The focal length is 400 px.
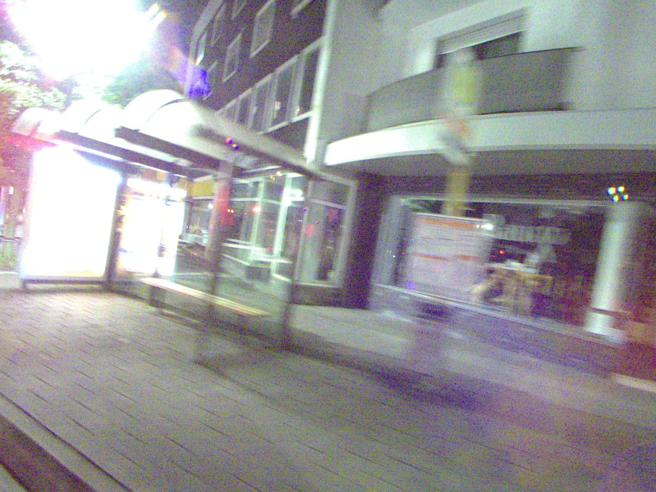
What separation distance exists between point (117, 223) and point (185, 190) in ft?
42.2

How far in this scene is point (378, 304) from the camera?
9453mm

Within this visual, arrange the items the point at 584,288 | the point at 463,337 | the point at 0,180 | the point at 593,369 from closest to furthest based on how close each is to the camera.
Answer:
the point at 593,369 → the point at 463,337 → the point at 0,180 → the point at 584,288

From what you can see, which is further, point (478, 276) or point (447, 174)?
point (447, 174)

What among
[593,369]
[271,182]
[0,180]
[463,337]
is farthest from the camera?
[271,182]

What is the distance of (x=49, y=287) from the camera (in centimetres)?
764

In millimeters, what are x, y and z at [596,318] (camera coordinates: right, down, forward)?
(4183, 1082, 6035)

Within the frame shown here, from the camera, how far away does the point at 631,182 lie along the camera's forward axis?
19.1 ft

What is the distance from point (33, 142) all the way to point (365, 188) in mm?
6231

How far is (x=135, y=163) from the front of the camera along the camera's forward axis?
6.54 meters

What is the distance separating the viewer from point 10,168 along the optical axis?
31.0 ft

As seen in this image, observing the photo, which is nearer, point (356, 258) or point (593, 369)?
point (593, 369)

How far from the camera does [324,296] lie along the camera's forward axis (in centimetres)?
972

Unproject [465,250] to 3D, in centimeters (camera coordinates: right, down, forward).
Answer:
(149, 5, 431)

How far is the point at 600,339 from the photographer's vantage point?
5.92 metres

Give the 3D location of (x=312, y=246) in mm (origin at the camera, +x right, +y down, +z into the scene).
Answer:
(-356, 20, 9665)

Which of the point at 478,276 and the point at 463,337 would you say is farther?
the point at 463,337

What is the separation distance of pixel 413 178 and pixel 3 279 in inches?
325

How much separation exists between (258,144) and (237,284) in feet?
23.2

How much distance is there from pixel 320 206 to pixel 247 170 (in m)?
3.52

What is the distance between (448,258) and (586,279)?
1317cm

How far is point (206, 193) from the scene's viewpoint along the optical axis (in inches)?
682

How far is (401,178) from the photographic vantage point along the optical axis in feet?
30.6
